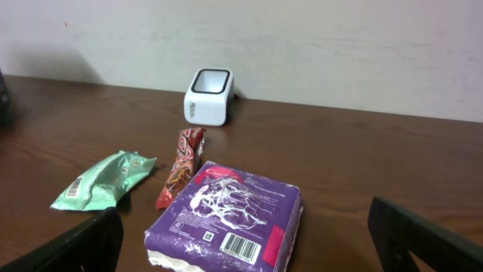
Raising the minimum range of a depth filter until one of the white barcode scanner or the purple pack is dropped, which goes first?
the purple pack
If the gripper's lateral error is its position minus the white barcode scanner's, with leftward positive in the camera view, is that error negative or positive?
negative
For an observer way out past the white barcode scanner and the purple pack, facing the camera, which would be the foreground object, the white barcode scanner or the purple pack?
the white barcode scanner
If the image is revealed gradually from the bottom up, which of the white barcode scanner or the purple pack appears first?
the purple pack
